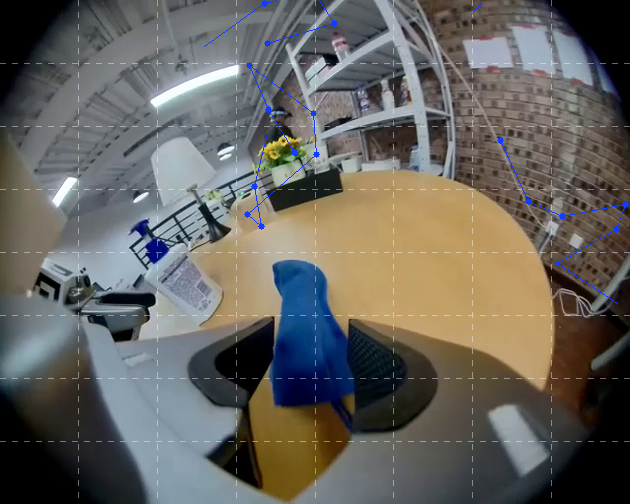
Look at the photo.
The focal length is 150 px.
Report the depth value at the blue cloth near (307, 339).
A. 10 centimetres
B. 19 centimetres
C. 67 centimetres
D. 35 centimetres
A.
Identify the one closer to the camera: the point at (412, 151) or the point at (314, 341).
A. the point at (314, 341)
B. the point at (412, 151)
A.
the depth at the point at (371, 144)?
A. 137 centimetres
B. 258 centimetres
A.
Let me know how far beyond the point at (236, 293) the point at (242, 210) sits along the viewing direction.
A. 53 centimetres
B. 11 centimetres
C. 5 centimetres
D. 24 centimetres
D.
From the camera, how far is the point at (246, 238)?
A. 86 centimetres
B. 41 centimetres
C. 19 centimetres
B.
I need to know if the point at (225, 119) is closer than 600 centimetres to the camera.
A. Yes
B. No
A.
